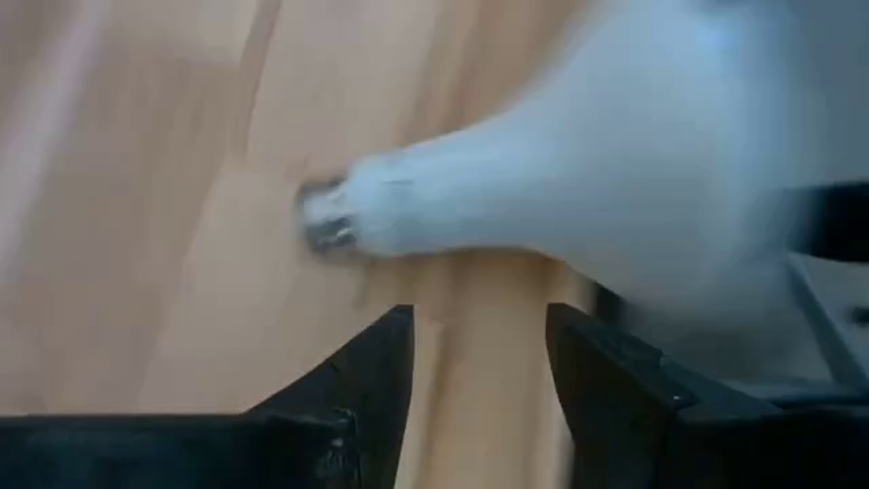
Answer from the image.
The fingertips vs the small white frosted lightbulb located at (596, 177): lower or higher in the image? lower
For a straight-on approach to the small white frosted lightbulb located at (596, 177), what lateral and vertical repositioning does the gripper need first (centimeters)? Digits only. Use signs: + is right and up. (3.5, 3.2)
